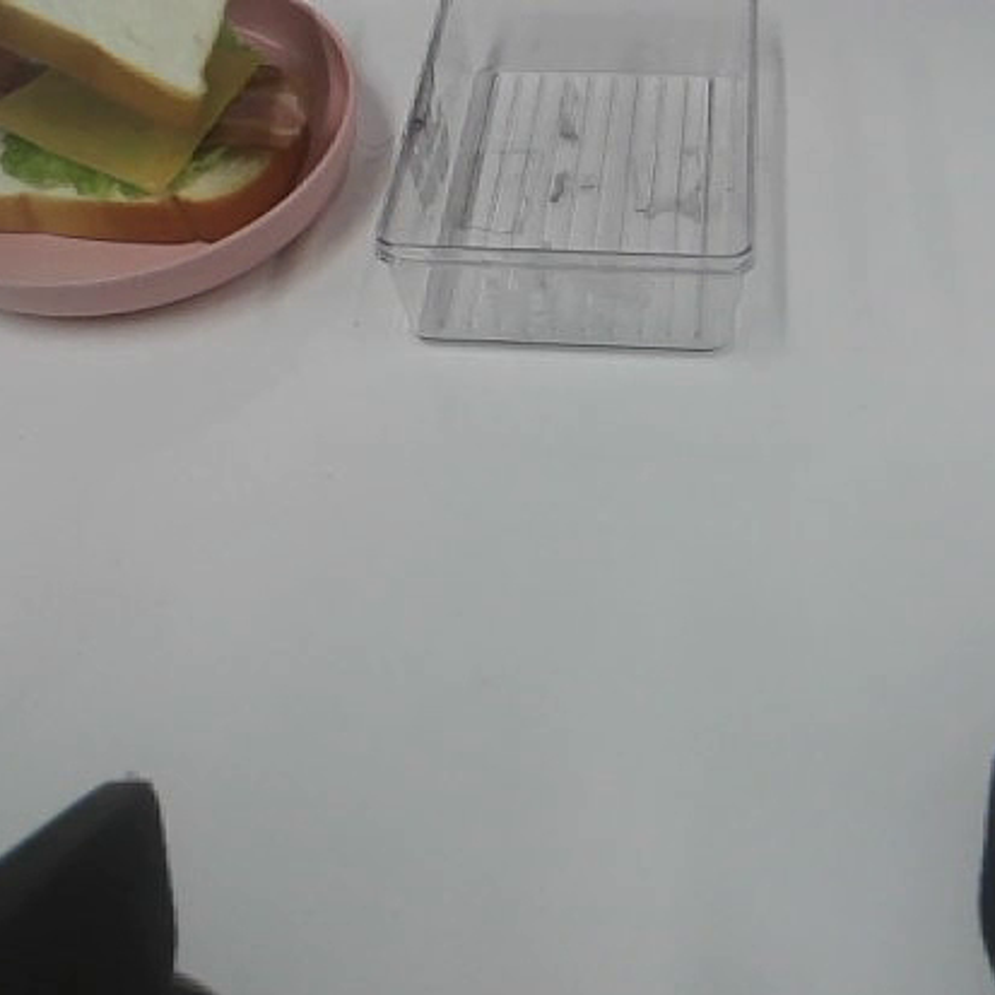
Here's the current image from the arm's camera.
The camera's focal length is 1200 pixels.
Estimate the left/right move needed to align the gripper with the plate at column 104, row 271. Left: 17.1 cm
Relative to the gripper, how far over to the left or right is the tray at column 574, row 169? Right: 1.5 cm
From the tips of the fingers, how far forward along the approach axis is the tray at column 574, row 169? 42.9 cm
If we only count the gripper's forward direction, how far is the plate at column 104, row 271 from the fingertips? 38.4 cm
